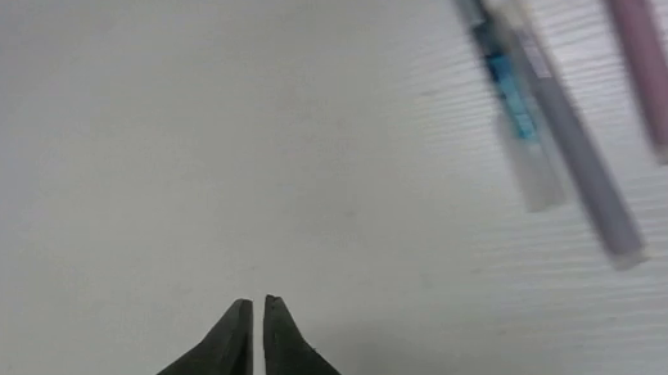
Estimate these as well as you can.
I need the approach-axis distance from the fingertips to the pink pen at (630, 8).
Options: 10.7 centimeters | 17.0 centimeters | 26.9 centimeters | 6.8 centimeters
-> 10.7 centimeters
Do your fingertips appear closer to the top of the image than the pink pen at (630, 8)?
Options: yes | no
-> no
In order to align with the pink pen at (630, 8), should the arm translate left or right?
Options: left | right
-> right
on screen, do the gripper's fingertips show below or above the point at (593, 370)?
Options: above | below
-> above
